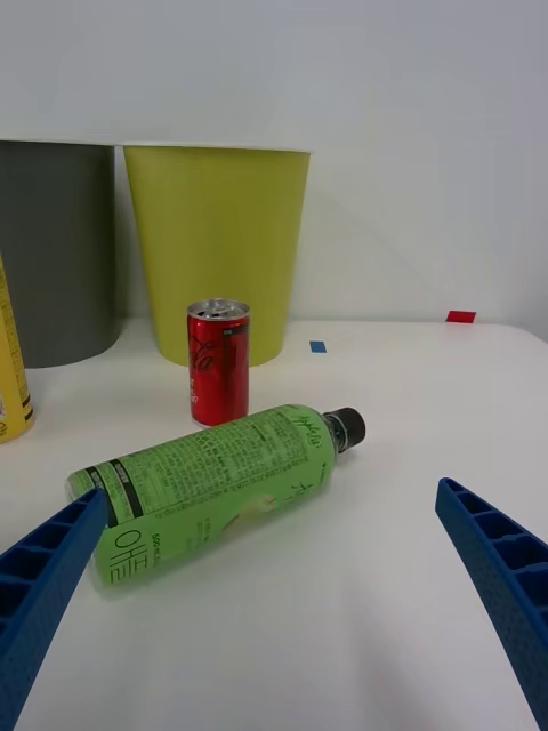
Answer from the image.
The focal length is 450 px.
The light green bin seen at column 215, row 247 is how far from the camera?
approximately 435mm
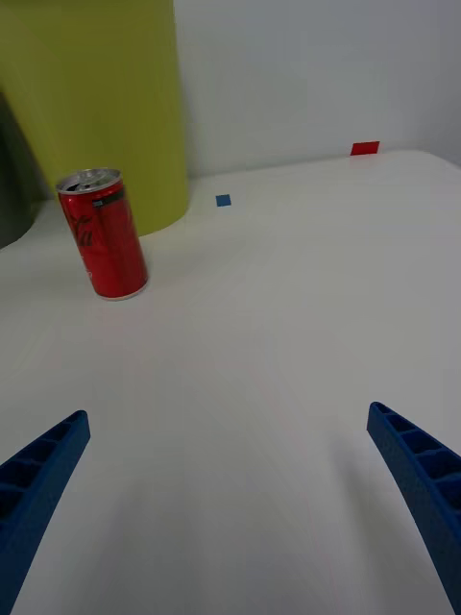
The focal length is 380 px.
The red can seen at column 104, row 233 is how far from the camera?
approximately 302mm
